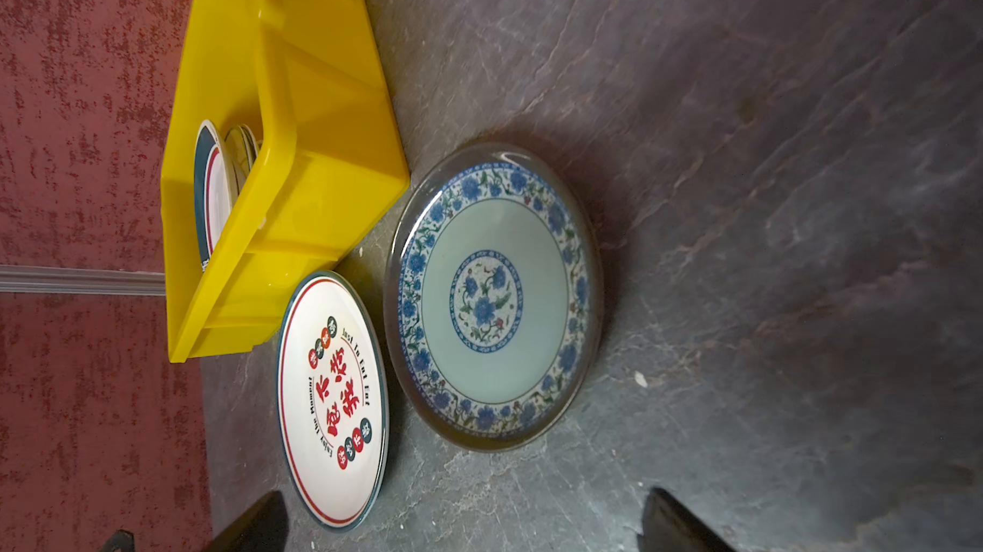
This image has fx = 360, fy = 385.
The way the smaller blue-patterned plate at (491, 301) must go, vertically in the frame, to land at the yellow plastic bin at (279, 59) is up.
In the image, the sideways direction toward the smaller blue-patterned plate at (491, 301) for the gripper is right.
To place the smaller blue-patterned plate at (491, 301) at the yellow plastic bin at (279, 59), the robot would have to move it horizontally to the left in the image.
